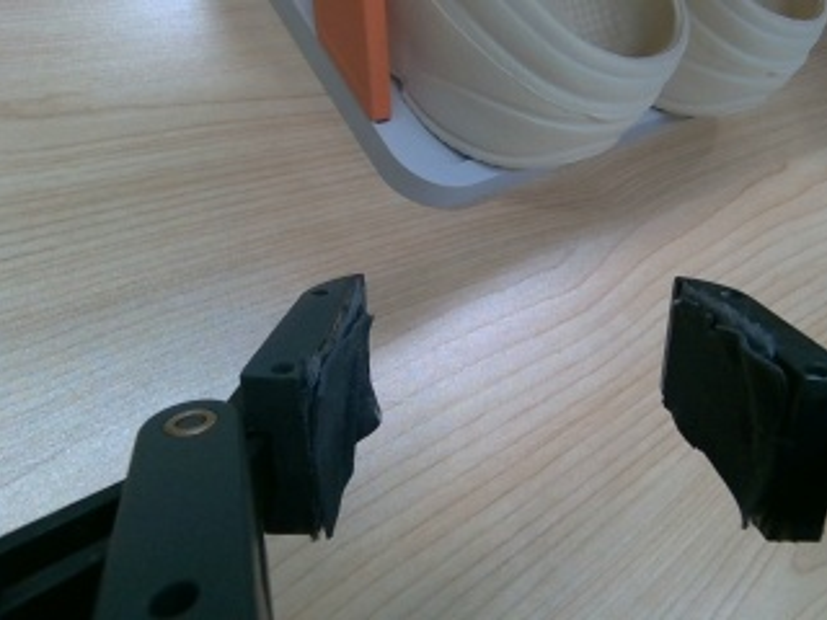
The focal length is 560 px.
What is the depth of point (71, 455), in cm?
12.2
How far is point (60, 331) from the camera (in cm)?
13.1
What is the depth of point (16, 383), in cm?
12.4
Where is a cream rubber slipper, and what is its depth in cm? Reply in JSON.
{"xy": [533, 76], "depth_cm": 15.6}
